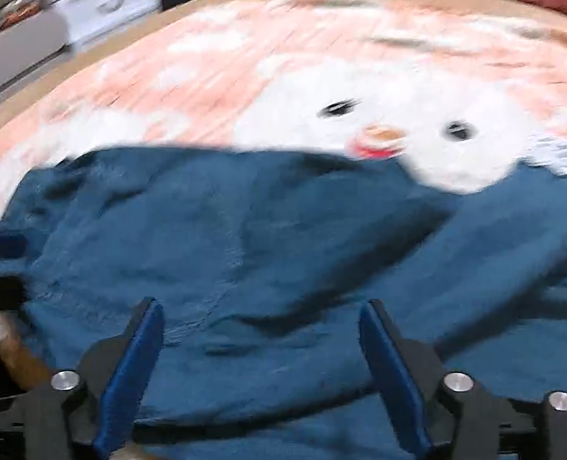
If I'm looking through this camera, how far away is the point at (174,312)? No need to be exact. 191 millimetres.
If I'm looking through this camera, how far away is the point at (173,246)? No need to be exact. 221 millimetres.
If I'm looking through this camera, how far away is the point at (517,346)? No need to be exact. 147 millimetres.
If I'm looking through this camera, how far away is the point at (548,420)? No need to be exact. 58 millimetres.
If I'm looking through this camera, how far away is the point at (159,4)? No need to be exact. 1514 millimetres.
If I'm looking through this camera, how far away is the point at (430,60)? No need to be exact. 406 millimetres.
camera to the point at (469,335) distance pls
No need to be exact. 155 millimetres.
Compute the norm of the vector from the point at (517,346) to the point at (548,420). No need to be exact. 106 millimetres.
